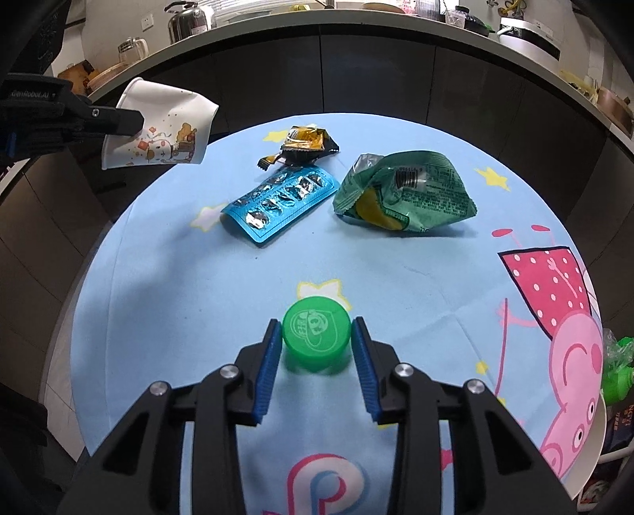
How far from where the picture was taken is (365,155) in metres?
0.176

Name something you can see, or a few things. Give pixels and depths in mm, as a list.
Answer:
- black-and-yellow wrapper (305,147): 222 mm
- blue blister pack (281,202): 199 mm
- crumpled green snack bag (408,194): 176 mm
- green bottle cap (316,339): 120 mm
- round tabletop (159,285): 166 mm

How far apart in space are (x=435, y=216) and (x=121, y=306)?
269 millimetres

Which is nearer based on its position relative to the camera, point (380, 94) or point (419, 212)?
point (419, 212)

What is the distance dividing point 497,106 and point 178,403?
992 mm

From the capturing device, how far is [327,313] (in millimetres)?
128

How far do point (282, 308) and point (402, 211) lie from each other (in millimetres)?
113

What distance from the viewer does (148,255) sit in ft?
0.613

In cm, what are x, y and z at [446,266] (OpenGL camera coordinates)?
(9.5, -0.2, -16.2)

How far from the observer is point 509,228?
181mm

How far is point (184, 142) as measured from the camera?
13.6 cm

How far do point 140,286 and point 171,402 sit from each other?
14.8 centimetres

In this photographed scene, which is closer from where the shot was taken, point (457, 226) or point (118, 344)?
point (118, 344)

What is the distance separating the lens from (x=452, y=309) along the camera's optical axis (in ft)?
0.465

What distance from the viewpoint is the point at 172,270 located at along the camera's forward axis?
0.176 m

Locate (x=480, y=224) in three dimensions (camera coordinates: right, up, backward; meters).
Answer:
(0.150, 0.036, -0.186)

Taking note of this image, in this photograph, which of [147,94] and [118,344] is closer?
[147,94]

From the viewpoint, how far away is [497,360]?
0.116 m
